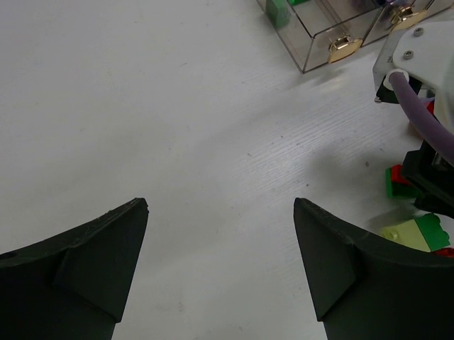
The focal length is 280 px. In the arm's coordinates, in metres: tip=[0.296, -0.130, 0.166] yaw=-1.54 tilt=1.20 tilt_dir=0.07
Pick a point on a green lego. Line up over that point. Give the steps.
Green lego: pixel (435, 236)
Spot straight below the gripper: (235, 232)
Gap right in the image ~ 0.186 m
Gap up in the image ~ -0.010 m
Image right, in the arm's axes = (cos(yaw), sin(yaw)) = (cos(-1.54), sin(-1.54)) = (0.031, -1.000)
Image up, in the arm's axes = (-sin(yaw), cos(yaw)) = (1.000, 0.031)
Move = gap right * image right + gap up * image up = 0.186 * (0.031, -1.000) + (-0.010) * (1.000, 0.031) = (-0.004, -0.186) m
Goal = tip + move = (0.296, -0.130) + (-0.004, -0.186) = (0.292, -0.316) m
Length of the move = sqrt((-0.004)**2 + (-0.186)**2) = 0.186 m
Lined up before the move (within 0.02 m)? 0.186 >= 0.02, so no
